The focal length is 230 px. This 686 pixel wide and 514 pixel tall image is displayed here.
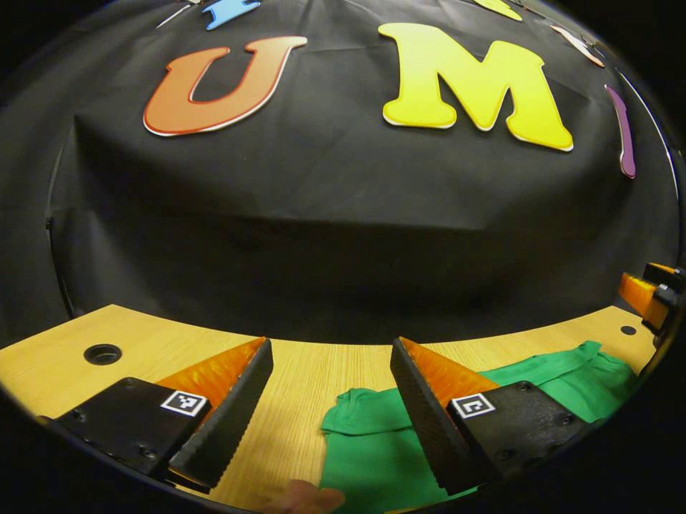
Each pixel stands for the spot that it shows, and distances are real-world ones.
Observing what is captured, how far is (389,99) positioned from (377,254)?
21.4 cm

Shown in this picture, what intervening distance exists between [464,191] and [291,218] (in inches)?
7.69

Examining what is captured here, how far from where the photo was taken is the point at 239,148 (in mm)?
237

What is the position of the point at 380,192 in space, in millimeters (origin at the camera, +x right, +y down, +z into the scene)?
(39, -77, 229)

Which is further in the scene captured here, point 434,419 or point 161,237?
point 161,237

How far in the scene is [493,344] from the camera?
237mm

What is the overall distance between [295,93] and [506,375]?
462 mm

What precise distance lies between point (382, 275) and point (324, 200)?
115 mm

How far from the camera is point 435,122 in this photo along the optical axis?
206 millimetres

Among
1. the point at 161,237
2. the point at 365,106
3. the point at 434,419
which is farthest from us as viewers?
the point at 161,237

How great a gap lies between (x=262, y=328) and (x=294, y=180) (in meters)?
0.22

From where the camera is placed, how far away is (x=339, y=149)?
0.731 feet

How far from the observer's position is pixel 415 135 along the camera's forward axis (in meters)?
0.21

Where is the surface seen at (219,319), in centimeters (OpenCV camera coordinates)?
(-18.4, 10.3, 29.1)

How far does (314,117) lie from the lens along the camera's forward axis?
0.22 meters

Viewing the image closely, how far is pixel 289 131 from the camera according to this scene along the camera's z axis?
0.23m

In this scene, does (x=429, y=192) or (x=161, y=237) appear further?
(x=161, y=237)

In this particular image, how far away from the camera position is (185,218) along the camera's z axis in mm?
263

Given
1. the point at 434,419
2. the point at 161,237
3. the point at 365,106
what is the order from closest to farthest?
the point at 434,419 → the point at 365,106 → the point at 161,237

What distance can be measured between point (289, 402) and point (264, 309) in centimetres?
14.3

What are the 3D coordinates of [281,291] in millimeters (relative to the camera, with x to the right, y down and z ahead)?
(-76, 48, 272)

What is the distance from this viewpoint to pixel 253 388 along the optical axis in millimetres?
87
